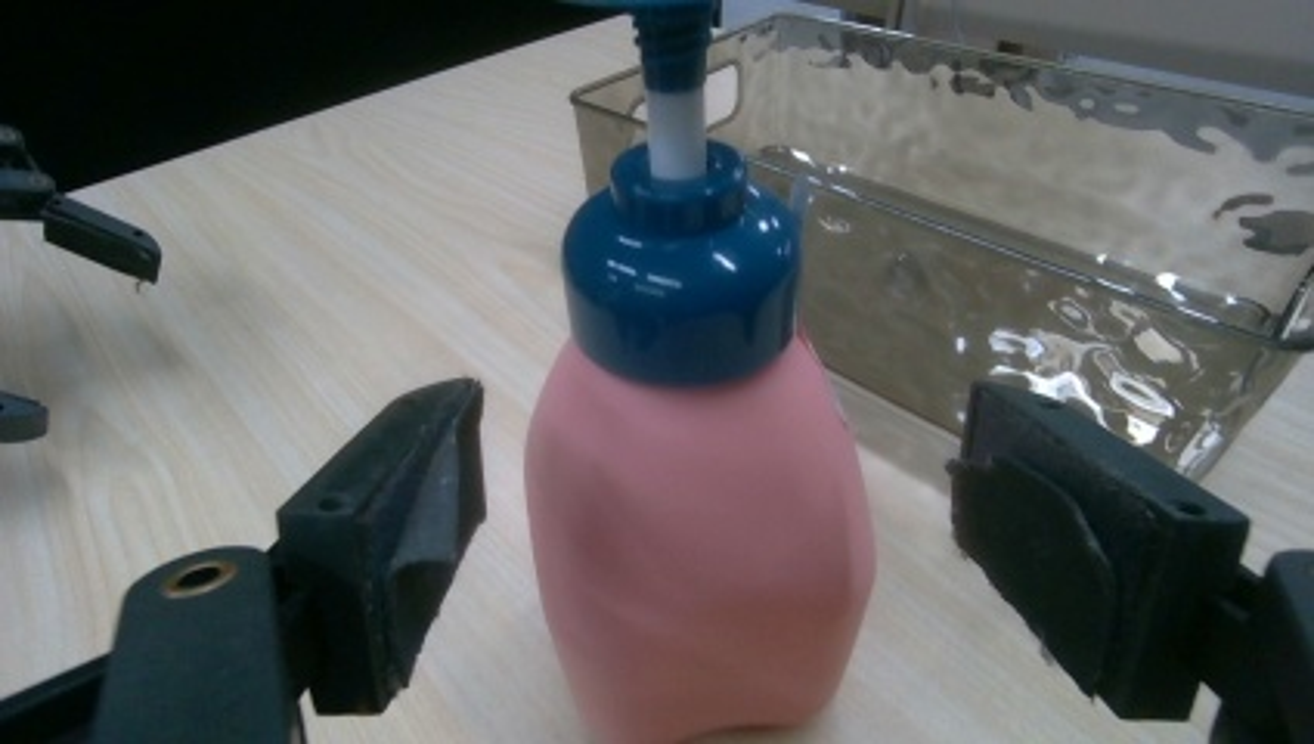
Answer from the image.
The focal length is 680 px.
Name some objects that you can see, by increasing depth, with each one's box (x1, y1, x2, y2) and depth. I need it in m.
1. pink pump bottle: [527, 0, 874, 744]; 0.109 m
2. clear plastic bin: [570, 16, 1314, 477]; 0.302 m

